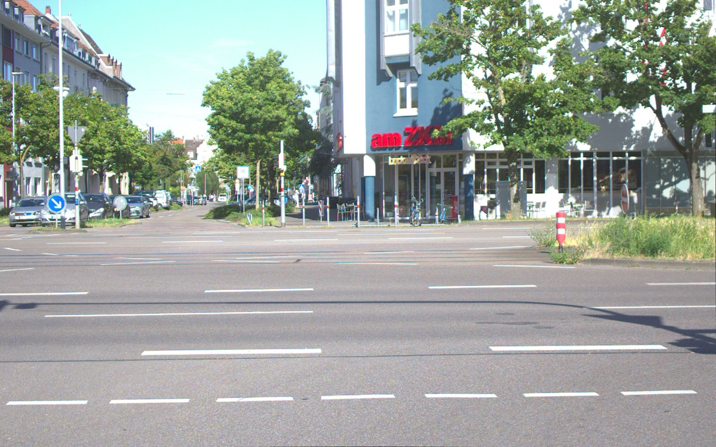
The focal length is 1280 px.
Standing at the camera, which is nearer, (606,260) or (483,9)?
(606,260)

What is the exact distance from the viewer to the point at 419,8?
54817 mm

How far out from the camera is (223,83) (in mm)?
79023

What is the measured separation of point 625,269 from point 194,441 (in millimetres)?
13593

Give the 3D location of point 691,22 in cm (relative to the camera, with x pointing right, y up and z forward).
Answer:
(1282, 745, 4877)

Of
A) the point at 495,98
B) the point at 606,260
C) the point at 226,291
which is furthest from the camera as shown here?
the point at 495,98

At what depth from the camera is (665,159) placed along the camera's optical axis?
56362mm

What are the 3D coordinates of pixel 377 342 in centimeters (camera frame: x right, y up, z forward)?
(20, -114, 1180)

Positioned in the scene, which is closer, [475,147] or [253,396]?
[253,396]

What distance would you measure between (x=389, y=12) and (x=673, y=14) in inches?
515

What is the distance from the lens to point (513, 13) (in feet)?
147

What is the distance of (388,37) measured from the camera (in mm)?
56811

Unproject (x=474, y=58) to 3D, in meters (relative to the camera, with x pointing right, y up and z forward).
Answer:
(4.38, 5.85, 46.88)

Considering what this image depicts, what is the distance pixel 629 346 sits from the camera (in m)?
11.4

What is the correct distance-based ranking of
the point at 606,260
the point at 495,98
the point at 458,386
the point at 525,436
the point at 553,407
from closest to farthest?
the point at 525,436, the point at 553,407, the point at 458,386, the point at 606,260, the point at 495,98

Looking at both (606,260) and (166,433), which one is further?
(606,260)

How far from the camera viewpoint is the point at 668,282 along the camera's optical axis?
58.3 feet

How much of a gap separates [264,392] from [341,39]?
50828 millimetres

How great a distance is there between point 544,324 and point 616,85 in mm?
39552

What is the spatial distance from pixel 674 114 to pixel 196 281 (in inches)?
1626

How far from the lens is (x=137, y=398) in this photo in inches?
353

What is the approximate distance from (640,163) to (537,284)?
40248mm

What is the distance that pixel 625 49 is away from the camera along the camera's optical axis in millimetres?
52011
